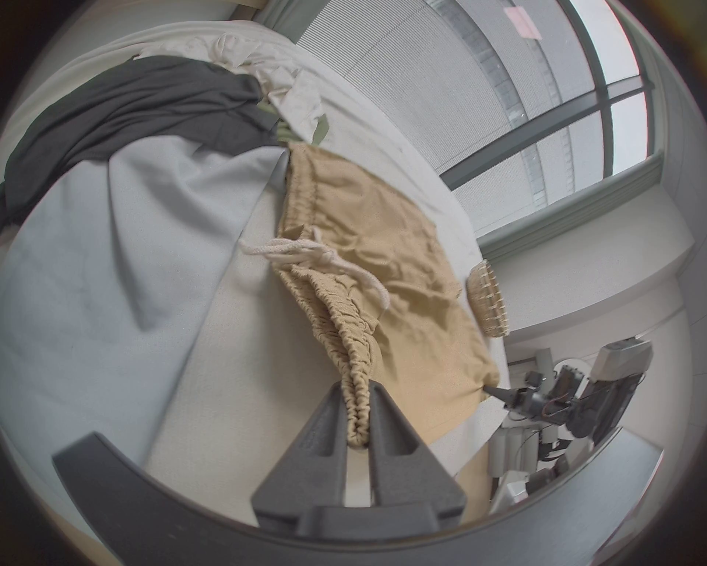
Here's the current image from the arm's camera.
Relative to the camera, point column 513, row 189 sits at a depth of 115.4 cm.
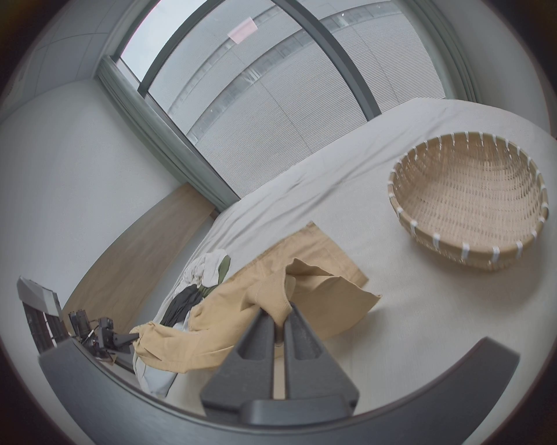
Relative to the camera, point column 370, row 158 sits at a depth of 44.3 cm.
